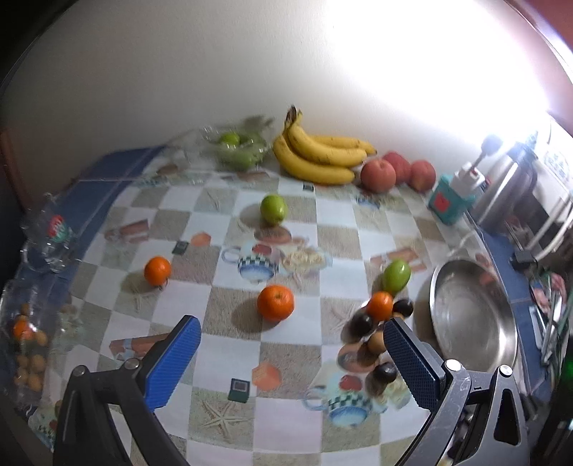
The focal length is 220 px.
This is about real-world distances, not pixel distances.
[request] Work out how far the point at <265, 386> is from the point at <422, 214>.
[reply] I get 42.6 cm.
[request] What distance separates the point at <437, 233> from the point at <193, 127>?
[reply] 61.6 cm
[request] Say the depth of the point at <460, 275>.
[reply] Roughly 30.3 cm from the viewpoint.
